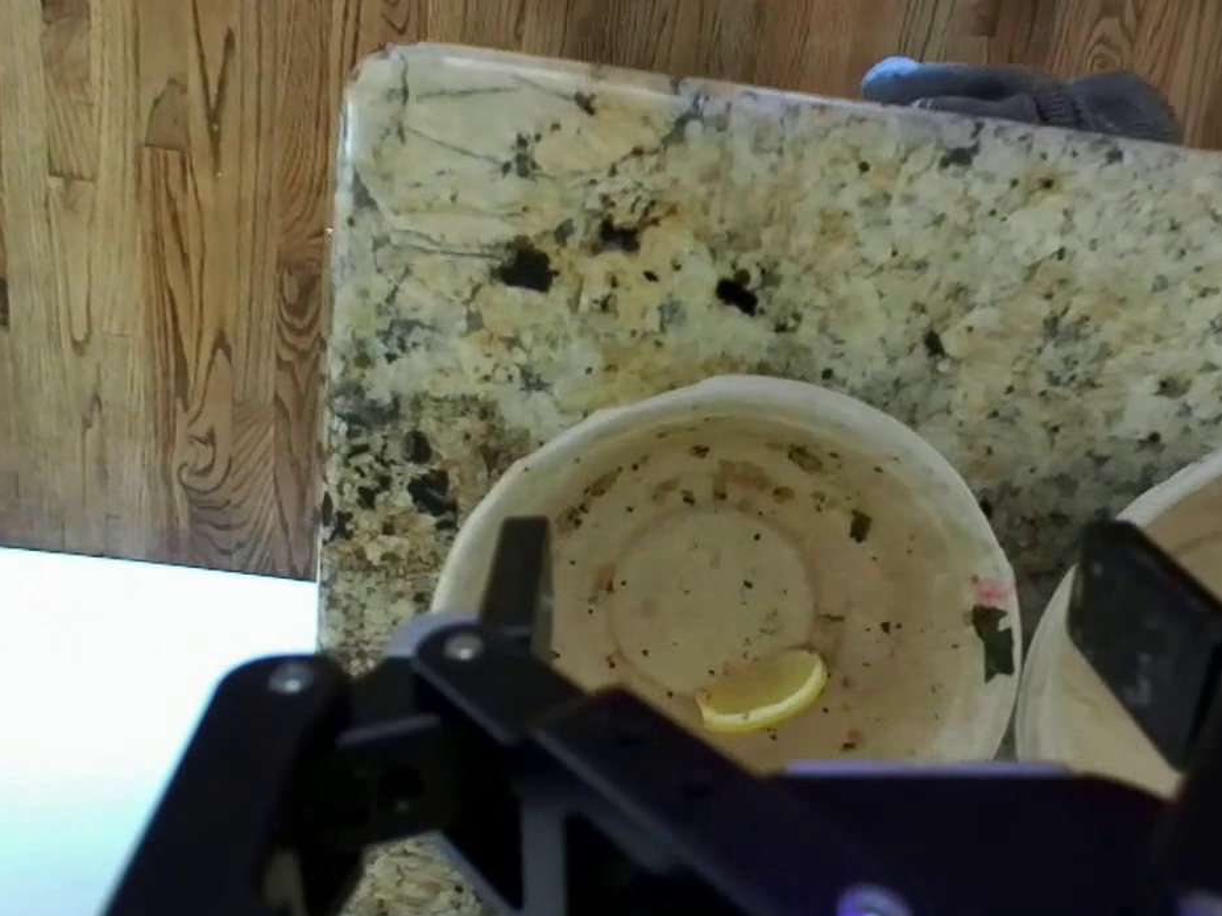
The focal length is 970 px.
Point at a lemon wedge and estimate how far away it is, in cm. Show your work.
Location: (762, 693)
Edge pixels: (700, 714), (825, 673)
Span in the image = √((825 - 700)² + (714 - 673)²) = 132 px
Real span ≈ 5.3 cm
Depth = focal length · real span / span in the image = 970 · 5.3 / 132 = 38.9 cm
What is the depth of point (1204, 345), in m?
0.367
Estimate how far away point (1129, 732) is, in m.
0.400
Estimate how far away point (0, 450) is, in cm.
135.8
